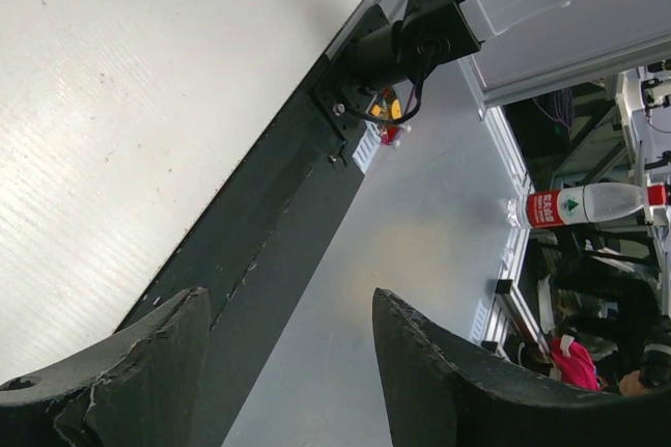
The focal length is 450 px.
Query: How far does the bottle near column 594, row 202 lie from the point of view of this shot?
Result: I'd estimate 740 mm.
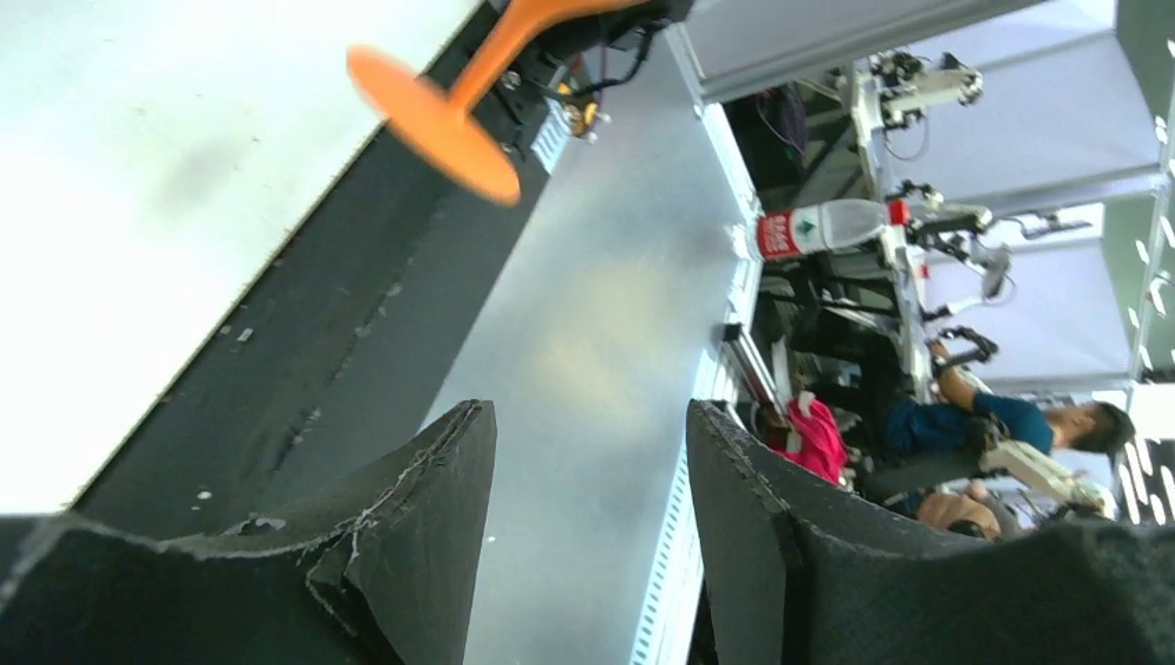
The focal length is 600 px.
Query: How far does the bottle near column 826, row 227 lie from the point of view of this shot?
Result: I'd estimate 828 mm.
